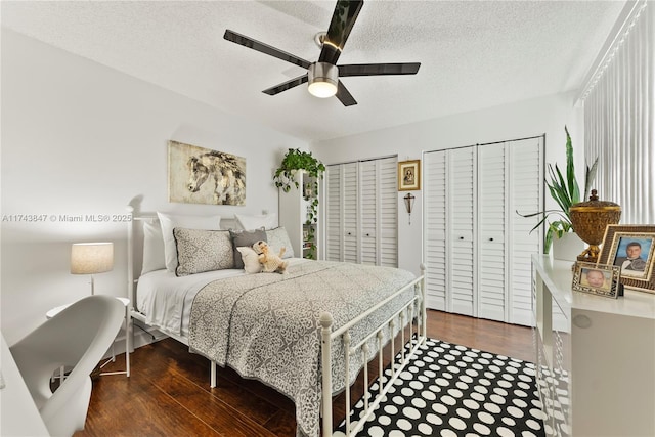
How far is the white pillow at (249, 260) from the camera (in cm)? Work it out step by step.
Opposite edges: (245, 246), (254, 273)
True size ≈ 25.0 cm
Apparent size = √((254 − 245)² + (273 − 246)²) = 28 px
Focal length ≈ 280 px
Depth = focal length × true size / apparent size = 280 × 25.0 / 28 = 250.0 cm
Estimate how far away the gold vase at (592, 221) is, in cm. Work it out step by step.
Opposite edges: (612, 201), (578, 259)
True size ≈ 33.5 cm
Apparent size = √((612 − 578)² + (259 − 201)²) = 67 px
Depth = focal length × true size / apparent size = 280 × 33.5 / 67 = 140.0 cm
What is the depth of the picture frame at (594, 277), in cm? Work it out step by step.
Opposite edges: (572, 277), (623, 284)
True size ≈ 18.1 cm
Apparent size = √((623 − 572)² + (284 − 277)²) = 51 px
Depth = focal length × true size / apparent size = 280 × 18.1 / 51 = 99.4 cm
